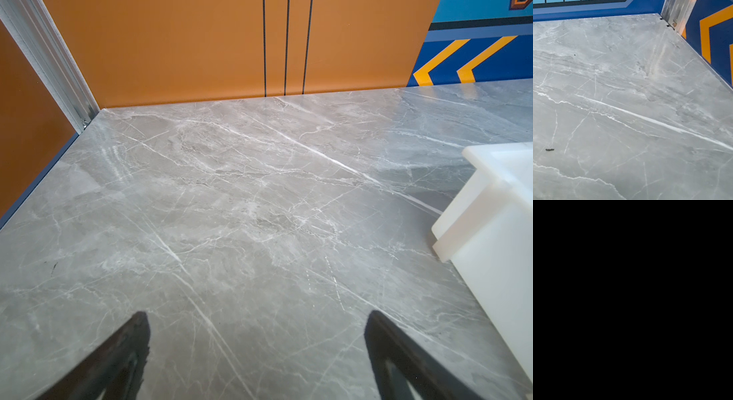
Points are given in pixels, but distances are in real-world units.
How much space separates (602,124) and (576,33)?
0.20 metres

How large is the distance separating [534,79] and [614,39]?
160 mm

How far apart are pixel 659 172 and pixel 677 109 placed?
0.09 metres

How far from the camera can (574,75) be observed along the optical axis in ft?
0.91

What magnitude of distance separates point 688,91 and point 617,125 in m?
0.11

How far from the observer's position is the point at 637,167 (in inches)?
8.04

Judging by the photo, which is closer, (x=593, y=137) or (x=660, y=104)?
(x=593, y=137)

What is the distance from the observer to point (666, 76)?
1.038ft

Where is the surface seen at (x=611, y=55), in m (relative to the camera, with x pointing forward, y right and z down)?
(0.328, -0.034, -0.064)

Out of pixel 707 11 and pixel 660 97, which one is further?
pixel 707 11

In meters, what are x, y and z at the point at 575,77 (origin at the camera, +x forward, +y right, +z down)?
(0.275, -0.076, -0.029)

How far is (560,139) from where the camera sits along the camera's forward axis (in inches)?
7.91

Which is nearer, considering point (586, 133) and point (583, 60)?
point (586, 133)

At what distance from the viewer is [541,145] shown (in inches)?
7.45

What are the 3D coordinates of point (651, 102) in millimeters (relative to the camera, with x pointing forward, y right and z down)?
(273, 19, 3)

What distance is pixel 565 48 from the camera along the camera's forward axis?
318mm

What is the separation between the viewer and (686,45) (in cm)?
38.4

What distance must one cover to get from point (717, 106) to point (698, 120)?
37mm

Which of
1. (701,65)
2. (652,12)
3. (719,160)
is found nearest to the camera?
(719,160)

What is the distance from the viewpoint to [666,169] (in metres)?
0.21

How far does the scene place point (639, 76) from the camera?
0.30 meters

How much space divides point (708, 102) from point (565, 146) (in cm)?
18.1

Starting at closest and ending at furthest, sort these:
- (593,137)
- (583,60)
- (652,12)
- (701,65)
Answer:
(593,137), (583,60), (701,65), (652,12)
